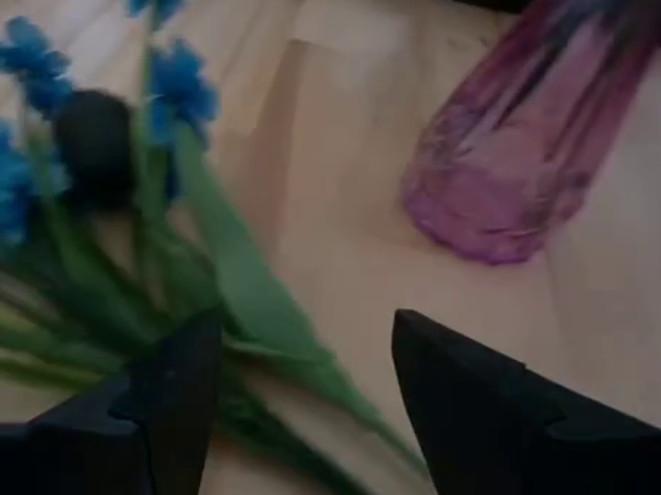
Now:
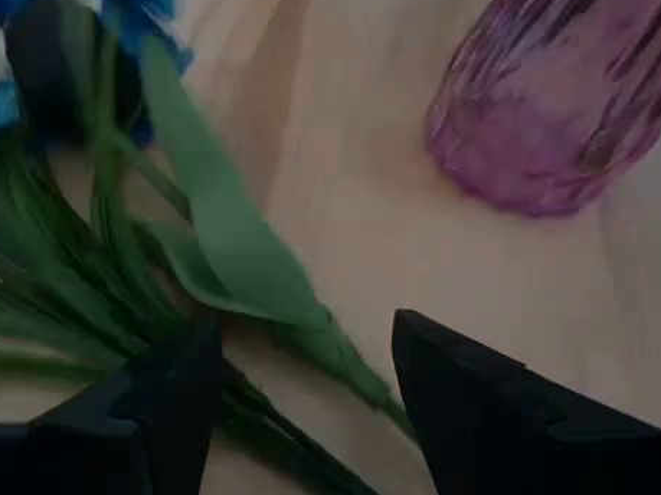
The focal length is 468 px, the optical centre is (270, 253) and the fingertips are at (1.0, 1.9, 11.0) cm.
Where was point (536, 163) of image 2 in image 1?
[493, 221]
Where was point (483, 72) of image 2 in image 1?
[447, 150]
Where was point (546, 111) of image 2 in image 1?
[499, 180]
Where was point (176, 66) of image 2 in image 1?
[202, 149]
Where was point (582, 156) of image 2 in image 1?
[527, 216]
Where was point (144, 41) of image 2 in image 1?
[181, 130]
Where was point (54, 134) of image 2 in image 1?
[93, 204]
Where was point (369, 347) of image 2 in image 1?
[363, 377]
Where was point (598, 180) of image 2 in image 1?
[542, 234]
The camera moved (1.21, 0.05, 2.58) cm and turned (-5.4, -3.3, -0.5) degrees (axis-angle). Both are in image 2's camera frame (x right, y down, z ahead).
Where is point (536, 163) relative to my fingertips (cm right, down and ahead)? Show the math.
Match in image 1: (493, 221)
Lens distortion: small, but the point shifts too little to triangulate reliably
Depth ≈ 14.2 cm
Right of the camera = (x - centre x) × depth / focal length = (536 - 270) × 14.2 / 468 = 8.1 cm
Down from the camera = (y - centre y) × depth / focal length = (163 - 253) × 14.2 / 468 = -2.7 cm
From the fingertips = (right, down, depth) - fingertips = (8.1, -2.7, 14.2) - (1.0, 1.9, 11.0) = (7.1, -4.6, 3.2) cm
Between the fingers? no
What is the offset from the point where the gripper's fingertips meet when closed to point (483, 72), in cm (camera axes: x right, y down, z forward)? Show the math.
Match in image 1: (447, 150)
Lens distortion: small
With the camera's turn undone = (447, 150) rotated by (5.4, 3.3, 0.5) degrees = (485, 101)
Parallax in y = 101 - 72 = 29 px
Pixels from centre = 101 - 253 = -152 px
Depth = (focal length × move down - pixels from centre × move ahead) / parallax = (468 × 0.05 - (-152) × 2.58) / 29 = (23.4 - (-392.16)) / 29 = 415.56 / 29 = 14.3 cm
Right of the camera = (x - centre x) × depth / focal length = (483 - 270) × 14.3 / 468 = 6.5 cm
Down from the camera = (y - centre y) × depth / focal length = (72 - 253) × 14.3 / 468 = -5.5 cm
From the fingertips = (right, down, depth) - fingertips = (6.5, -5.5, 14.3) - (1.0, 1.9, 11.0) = (5.5, -7.4, 3.3) cm
Between the fingers? no
